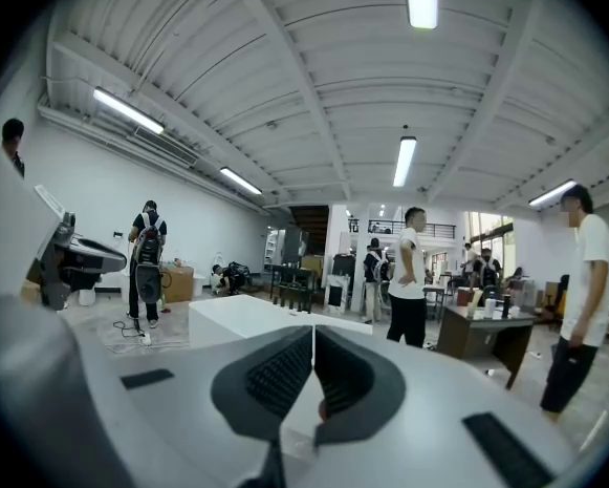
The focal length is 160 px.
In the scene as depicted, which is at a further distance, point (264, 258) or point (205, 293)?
point (264, 258)

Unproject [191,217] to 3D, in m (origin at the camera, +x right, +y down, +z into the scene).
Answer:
(-2.613, -0.603, 3.249)

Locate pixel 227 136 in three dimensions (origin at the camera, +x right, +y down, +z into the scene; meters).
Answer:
(-1.240, -1.696, 2.143)

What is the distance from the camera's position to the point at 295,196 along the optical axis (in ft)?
13.79

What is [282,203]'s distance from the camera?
432.0 centimetres

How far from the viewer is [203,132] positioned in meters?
1.82

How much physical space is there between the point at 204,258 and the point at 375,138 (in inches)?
169.14

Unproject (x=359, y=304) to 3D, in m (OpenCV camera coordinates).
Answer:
(1.196, 1.354, 3.253)

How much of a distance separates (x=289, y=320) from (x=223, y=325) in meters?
0.55

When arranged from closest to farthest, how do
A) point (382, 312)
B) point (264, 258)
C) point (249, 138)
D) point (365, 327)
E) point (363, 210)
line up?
1. point (365, 327)
2. point (249, 138)
3. point (382, 312)
4. point (363, 210)
5. point (264, 258)

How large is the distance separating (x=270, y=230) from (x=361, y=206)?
3.21 meters

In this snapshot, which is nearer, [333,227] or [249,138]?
[249,138]

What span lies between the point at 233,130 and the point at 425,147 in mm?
2826

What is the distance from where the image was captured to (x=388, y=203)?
331.1 cm

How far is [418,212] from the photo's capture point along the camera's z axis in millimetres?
1215

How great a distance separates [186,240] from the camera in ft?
10.39

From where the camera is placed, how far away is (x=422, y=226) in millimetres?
1208

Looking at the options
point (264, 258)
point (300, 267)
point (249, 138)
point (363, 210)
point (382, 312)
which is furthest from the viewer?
point (264, 258)

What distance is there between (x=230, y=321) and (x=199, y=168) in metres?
3.56

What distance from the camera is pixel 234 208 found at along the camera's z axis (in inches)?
170.26

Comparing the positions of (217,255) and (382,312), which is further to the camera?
(217,255)

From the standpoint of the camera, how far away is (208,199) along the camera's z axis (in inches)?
141.17

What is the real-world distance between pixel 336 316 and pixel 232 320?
7.685ft
